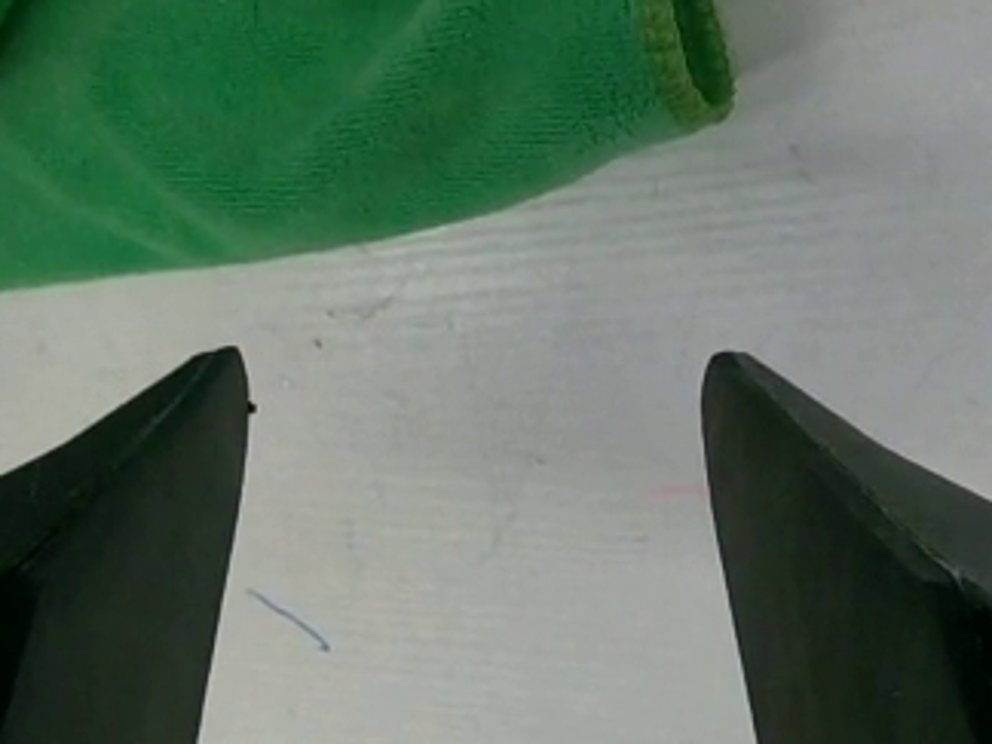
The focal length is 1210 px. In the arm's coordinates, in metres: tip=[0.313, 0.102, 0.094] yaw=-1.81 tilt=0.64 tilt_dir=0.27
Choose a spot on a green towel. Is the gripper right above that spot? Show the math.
Green towel: at (277, 4)
Going straight down, the gripper lands at: (630, 197)
Error right in the image ≈ -0.060 m
Error up in the image ≈ 0.036 m
Image right, in the arm's axes = (cos(yaw), sin(yaw)) = (cos(-1.81), sin(-1.81)) = (-0.237, -0.972)
Image up, in the arm's axes = (-sin(yaw), cos(yaw)) = (0.972, -0.237)
Move = error right * image right + error up * image up = -0.060 * (-0.237, -0.972) + 0.036 * (0.972, -0.237) = (0.049, 0.050) m
New position = tip + move = (0.313, 0.102) + (0.049, 0.050) = (0.362, 0.152) m
Distance to move = sqrt(0.049^2 + 0.050^2) = 0.070 m
Lined up (within 0.02 m)? 0.070 >= 0.02, so no
